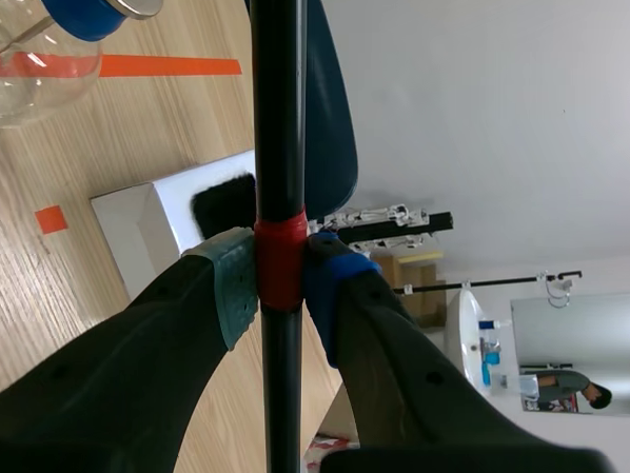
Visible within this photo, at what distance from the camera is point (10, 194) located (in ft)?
0.964

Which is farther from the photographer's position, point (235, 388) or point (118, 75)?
point (235, 388)

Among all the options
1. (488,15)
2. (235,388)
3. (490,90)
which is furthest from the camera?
(490,90)

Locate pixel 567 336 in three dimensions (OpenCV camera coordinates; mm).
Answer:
(1533, 609, 2463)

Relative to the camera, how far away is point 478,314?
2.407 m

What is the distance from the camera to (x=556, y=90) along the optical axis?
4.485ft

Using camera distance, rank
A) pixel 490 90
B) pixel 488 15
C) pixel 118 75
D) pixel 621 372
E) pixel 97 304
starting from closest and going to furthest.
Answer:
pixel 97 304
pixel 118 75
pixel 488 15
pixel 490 90
pixel 621 372

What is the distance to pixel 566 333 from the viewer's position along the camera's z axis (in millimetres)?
2455

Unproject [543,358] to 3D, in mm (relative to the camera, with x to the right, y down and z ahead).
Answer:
(1476, 792, 2628)

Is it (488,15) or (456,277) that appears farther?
(456,277)

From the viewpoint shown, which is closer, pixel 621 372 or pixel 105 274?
pixel 105 274

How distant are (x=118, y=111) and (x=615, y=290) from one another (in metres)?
2.588

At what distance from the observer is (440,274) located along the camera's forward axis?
2.633 metres

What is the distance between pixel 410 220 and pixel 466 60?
76.1cm

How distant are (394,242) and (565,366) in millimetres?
1513

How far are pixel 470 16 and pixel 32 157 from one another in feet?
4.160

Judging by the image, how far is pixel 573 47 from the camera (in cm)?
123.2

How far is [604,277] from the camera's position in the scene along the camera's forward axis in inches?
87.75

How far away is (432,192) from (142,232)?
1756mm

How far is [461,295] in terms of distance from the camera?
7.200 feet

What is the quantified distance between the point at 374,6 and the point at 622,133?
102.9cm

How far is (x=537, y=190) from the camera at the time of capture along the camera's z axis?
181.1 centimetres

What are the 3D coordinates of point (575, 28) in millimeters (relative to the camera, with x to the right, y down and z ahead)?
(765, -610, 1182)
